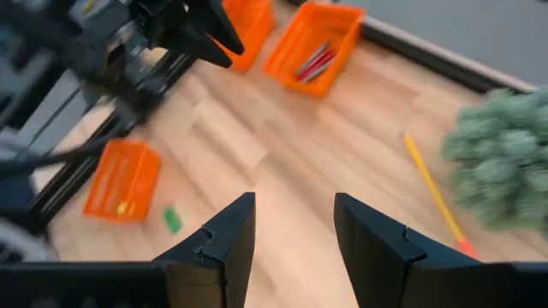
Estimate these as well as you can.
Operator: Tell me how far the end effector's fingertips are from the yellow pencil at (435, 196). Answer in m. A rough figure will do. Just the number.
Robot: 0.31
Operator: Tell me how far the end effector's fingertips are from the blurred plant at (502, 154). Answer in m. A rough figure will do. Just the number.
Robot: 0.23
